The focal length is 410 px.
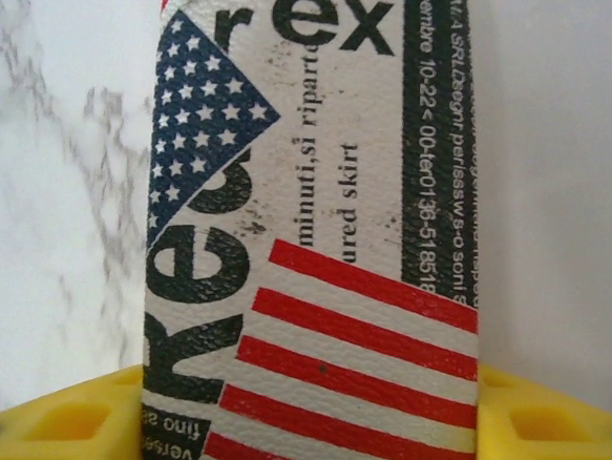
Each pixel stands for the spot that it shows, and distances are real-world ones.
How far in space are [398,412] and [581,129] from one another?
0.257ft

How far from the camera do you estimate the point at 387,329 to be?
6.8cm

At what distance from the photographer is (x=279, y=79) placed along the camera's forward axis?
0.071m

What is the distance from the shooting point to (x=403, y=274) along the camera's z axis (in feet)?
0.225

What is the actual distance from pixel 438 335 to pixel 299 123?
42 mm

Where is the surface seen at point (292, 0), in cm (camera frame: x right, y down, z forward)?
(-0.2, -4.0, 7.2)

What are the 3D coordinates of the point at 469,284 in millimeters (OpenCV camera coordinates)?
(27, 9, 69)

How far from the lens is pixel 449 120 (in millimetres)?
71

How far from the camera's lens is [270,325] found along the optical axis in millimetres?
68

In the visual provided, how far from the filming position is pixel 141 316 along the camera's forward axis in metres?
0.109

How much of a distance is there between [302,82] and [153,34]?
0.067 meters

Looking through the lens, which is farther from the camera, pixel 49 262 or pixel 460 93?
pixel 49 262

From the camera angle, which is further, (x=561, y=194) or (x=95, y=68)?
(x=95, y=68)

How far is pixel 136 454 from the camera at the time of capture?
69 millimetres

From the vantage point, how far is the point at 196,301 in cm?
6.8

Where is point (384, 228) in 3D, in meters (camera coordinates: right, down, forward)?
(0.013, 0.000, 0.069)

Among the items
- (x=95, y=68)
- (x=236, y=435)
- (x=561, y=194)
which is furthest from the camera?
(x=95, y=68)

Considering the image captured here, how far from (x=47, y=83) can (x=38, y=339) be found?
73mm

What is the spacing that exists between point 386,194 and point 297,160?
1.6 cm

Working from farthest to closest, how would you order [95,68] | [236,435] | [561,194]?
1. [95,68]
2. [561,194]
3. [236,435]

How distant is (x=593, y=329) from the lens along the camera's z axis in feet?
0.305

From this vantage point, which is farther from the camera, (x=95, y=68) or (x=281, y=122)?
(x=95, y=68)

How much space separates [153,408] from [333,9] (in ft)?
0.245
